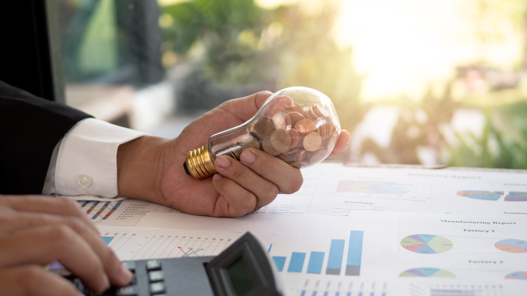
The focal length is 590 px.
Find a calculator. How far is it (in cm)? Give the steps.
Location: (201, 275)
Edges: (76, 286), (275, 269)
Span in pixels = sqrt((275 - 76)^2 + (286 - 269)^2) = 200 px
Physical span ≈ 12.0 cm
Depth = focal length * physical span / span in pixels = 590 * 12.0 / 200 = 35.4 cm
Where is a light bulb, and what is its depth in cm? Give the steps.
Location: (276, 133)
Edges: (183, 164), (336, 114)
Span in pixels = sqrt((336 - 183)^2 + (164 - 114)^2) = 161 px
Physical span ≈ 11.9 cm
Depth = focal length * physical span / span in pixels = 590 * 11.9 / 161 = 43.6 cm
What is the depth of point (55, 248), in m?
0.330
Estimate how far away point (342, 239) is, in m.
0.415
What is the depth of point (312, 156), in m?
0.440
